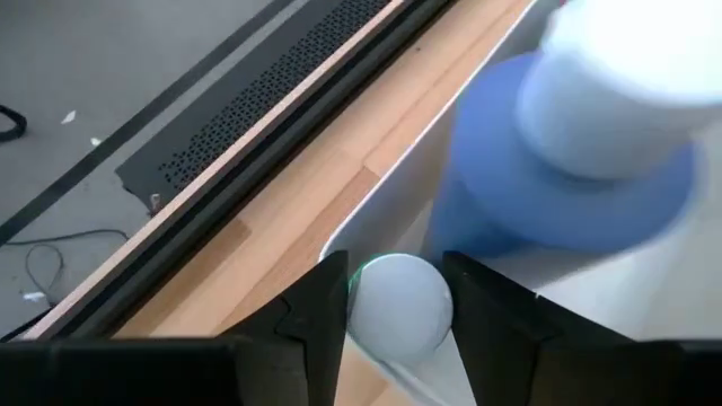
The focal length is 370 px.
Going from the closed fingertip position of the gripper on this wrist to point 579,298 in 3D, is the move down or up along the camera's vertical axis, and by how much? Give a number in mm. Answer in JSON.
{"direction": "down", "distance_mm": 29}

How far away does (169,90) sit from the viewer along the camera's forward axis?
4.377ft

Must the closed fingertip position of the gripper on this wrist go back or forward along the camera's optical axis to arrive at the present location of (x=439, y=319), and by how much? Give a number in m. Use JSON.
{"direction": "back", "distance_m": 0.019}

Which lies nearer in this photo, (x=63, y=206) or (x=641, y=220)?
(x=641, y=220)

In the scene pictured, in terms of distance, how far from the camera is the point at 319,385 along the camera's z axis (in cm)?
7.2

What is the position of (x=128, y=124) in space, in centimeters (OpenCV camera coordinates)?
(-84.4, -29.3, 129.5)

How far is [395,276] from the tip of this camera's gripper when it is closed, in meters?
0.016

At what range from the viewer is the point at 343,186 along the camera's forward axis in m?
0.224

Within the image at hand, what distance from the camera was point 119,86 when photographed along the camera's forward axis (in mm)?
1365

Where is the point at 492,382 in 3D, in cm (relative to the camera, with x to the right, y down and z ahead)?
(2.6, 3.6, 7.5)

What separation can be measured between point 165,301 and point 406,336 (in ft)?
0.569

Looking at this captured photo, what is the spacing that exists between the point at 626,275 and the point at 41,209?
62.45 inches

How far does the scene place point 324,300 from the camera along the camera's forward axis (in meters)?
0.075

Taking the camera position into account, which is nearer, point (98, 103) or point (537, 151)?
point (537, 151)

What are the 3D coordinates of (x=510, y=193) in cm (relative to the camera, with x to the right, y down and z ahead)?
(2.7, -0.2, 6.6)

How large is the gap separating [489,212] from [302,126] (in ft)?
0.592

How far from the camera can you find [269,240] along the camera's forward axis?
0.216 meters

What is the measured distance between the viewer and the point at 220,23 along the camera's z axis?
4.729 feet

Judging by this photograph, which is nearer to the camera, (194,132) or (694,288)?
(694,288)

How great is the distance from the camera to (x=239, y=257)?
0.701 ft

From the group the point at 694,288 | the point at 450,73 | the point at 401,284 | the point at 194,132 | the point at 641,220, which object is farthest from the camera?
the point at 194,132

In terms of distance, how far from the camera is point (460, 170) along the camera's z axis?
70 millimetres

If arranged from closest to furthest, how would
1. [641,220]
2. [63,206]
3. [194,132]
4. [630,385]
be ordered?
1. [630,385]
2. [641,220]
3. [194,132]
4. [63,206]

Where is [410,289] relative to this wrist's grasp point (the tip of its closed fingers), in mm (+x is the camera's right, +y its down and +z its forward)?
(2, 2, -17)

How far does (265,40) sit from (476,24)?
1.016 feet

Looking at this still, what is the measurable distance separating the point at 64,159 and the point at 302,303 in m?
1.596

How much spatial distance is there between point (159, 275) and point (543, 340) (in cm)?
20.7
